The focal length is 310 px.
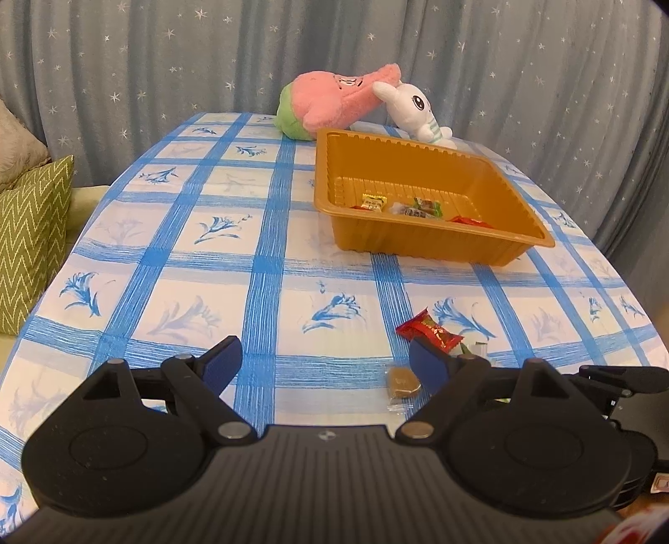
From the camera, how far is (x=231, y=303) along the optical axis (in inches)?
9.80

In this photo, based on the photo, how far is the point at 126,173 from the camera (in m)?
0.39

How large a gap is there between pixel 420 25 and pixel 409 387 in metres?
0.79

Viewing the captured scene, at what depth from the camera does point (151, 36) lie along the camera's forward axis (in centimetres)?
53.8

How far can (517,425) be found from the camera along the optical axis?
0.176 feet

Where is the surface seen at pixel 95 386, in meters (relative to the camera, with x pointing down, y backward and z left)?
(0.035, -0.067, 0.067)

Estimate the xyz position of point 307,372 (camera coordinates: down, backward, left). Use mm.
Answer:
(76, -212, 13)

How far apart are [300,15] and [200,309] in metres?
0.72

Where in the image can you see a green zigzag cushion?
[29, 234]

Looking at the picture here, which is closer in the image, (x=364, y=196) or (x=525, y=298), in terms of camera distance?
(x=525, y=298)

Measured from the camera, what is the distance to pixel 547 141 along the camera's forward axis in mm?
791

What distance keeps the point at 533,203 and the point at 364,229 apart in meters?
0.43

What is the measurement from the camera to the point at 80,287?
0.23 meters

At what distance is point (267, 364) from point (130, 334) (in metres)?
0.11

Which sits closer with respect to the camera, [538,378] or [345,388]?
[538,378]

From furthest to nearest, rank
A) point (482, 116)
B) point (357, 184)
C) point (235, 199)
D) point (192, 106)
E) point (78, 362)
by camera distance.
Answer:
point (482, 116) > point (192, 106) > point (357, 184) > point (235, 199) > point (78, 362)

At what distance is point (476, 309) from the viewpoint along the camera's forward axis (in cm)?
27.8

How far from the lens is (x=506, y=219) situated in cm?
35.9
